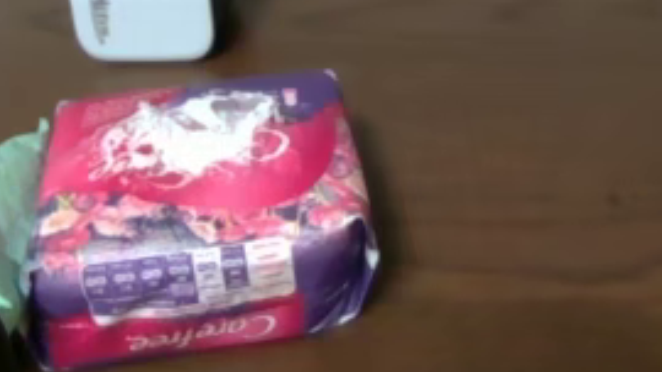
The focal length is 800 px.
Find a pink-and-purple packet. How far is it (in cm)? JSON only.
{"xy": [202, 245], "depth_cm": 28.0}
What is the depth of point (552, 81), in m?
0.46
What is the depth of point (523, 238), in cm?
34.8
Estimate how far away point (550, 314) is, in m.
0.31
